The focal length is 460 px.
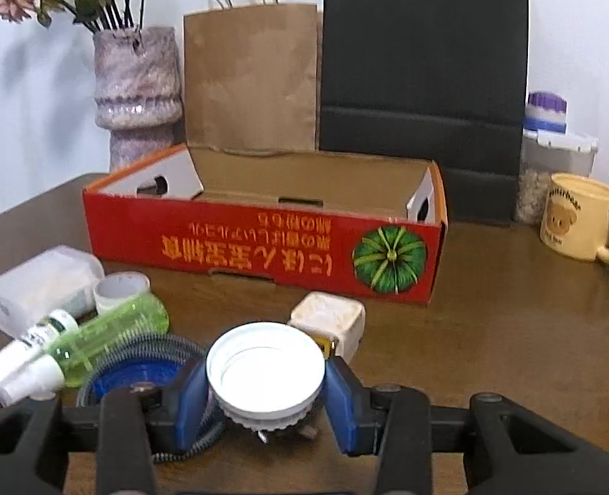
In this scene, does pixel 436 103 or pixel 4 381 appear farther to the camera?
pixel 436 103

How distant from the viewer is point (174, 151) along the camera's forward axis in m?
0.573

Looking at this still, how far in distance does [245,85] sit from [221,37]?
0.274 feet

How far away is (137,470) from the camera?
0.202 feet

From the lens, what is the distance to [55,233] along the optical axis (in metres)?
0.497

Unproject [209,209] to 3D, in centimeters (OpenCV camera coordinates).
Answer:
(-7.9, -3.2, 37.8)

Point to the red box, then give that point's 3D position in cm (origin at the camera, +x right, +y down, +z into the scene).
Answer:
(265, 250), at (-3.2, 0.3, 38.3)

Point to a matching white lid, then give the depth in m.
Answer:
(265, 375), 0.141 m

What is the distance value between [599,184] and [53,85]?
906mm

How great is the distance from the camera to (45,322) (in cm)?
27.7

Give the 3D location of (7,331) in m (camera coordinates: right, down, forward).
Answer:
(-0.227, 0.065, 0.300)

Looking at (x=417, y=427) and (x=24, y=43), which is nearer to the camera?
(x=417, y=427)

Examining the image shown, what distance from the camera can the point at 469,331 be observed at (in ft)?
1.104

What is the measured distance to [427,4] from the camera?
484mm

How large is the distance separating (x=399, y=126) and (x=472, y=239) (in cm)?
16.2

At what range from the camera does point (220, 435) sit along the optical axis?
233 millimetres

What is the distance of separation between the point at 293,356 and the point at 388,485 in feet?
0.288

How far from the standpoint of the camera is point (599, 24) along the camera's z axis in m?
0.525

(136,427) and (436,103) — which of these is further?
(436,103)
